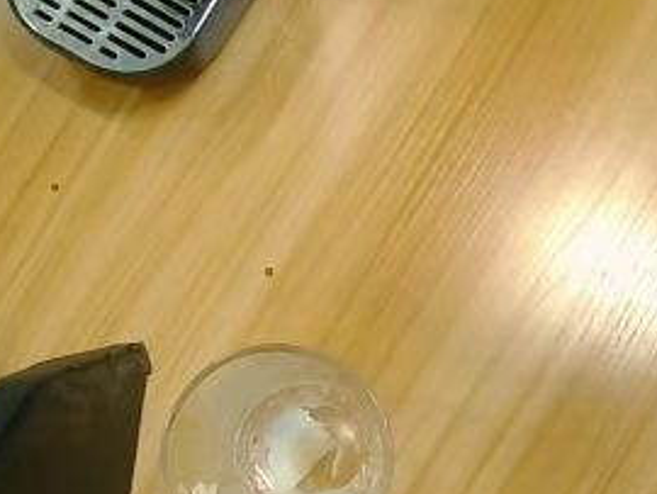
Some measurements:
I'm wondering how far the point at (10, 298) is from the point at (444, 329). Give it in mm. About 185 millimeters apart.
How far off is the point at (229, 69) from whoever took this picture? Give it in mm. Looks like 343 millimeters.
how far away is the point at (232, 485) from the camera in this shot
Give it in mm. It's about 297 millimeters away.
What distance separates the point at (429, 144) from the camera? Give it in mm. The depth is 328 millimeters.
